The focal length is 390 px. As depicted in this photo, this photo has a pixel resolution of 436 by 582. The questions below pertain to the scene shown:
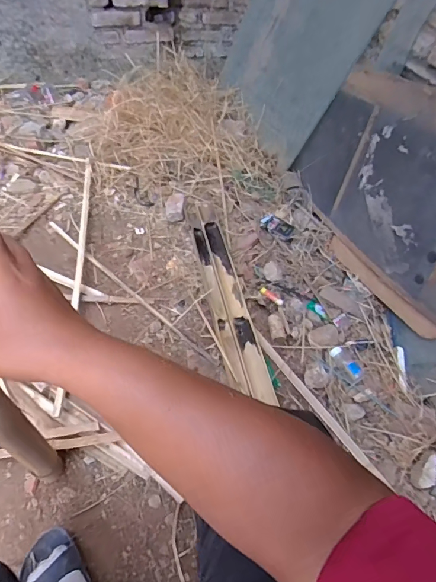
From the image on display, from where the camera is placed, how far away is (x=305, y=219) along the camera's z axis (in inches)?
51.80

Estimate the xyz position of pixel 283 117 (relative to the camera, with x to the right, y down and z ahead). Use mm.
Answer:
(252, -670, 1511)

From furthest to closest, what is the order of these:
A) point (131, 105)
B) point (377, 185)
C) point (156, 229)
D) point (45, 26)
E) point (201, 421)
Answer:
point (45, 26)
point (131, 105)
point (156, 229)
point (377, 185)
point (201, 421)

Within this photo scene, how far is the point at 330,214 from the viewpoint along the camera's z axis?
1271mm

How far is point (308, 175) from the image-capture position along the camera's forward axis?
1.380 metres

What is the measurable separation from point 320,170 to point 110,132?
772mm

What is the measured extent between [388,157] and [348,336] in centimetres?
47.8

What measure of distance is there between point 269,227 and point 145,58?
1129 millimetres

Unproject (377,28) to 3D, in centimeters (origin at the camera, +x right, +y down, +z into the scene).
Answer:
(47.8, -78.7, 117.5)

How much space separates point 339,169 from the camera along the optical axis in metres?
1.229

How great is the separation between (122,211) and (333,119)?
0.766 metres

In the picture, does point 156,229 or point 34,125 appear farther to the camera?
point 34,125

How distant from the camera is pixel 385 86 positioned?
1.057m

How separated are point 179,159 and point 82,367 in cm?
128.5

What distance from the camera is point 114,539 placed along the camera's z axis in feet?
2.429

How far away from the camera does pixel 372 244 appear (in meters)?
1.077

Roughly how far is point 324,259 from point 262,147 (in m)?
0.635

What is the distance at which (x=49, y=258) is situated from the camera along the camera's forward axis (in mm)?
1202

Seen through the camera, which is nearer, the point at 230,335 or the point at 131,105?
the point at 230,335

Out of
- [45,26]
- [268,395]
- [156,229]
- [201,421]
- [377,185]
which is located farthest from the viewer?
[45,26]

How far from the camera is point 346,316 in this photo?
3.511ft

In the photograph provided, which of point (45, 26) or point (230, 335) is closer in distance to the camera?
point (230, 335)

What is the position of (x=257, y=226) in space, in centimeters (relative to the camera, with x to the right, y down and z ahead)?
(12.8, -21.0, 127.0)
